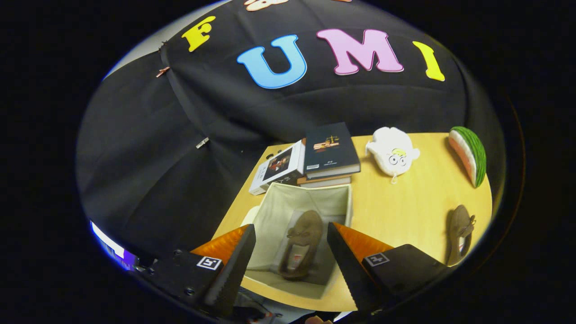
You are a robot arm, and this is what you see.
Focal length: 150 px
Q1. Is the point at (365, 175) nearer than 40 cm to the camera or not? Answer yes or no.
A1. No

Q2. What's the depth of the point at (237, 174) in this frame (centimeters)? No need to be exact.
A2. Its depth is about 111 cm.

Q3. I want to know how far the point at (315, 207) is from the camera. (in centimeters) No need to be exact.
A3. It's 39 cm away.

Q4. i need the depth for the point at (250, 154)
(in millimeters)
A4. Maybe 1029 mm.

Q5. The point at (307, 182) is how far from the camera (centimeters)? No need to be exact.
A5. Depth: 45 cm.

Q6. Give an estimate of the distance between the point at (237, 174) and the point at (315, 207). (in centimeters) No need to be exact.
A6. About 87 cm, straight-line.

